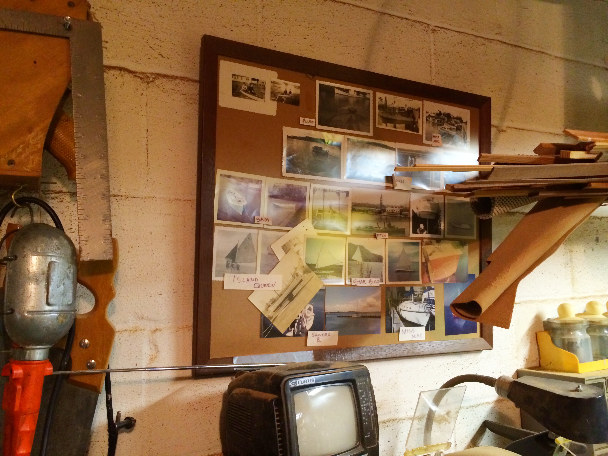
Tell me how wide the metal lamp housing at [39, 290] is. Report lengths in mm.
Approximately 98 mm.
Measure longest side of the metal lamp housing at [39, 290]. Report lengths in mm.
187 mm end to end.
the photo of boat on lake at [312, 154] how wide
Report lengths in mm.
The photo of boat on lake at [312, 154]: about 119 mm.
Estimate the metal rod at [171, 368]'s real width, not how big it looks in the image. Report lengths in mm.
About 6 mm, judging by the image.
